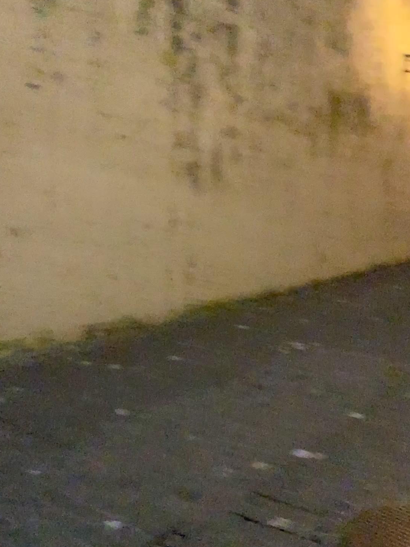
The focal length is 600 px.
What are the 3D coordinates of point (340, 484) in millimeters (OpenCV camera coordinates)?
(705, 1094, 3121)

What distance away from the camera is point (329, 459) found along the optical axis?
3.43 m

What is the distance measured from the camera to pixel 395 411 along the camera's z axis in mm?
4216

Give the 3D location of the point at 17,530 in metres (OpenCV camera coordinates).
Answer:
(-0.80, 1.10, 2.59)

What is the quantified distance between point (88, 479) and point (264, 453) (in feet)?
3.35

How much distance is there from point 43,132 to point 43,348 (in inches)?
69.1

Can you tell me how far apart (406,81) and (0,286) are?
3.33 m

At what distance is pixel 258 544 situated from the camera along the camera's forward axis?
2.56m

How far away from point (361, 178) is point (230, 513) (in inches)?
100

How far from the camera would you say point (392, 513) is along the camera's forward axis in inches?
112

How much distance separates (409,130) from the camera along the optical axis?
387 centimetres

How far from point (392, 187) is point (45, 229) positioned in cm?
273

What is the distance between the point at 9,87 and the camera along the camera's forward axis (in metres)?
4.71

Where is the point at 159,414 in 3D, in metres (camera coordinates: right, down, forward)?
(-0.30, 0.93, 3.99)

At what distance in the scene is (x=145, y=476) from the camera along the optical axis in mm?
3151

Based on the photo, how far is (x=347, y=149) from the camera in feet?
14.8

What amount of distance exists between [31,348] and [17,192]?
4.15 ft

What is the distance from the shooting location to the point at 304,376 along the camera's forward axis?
15.7 ft
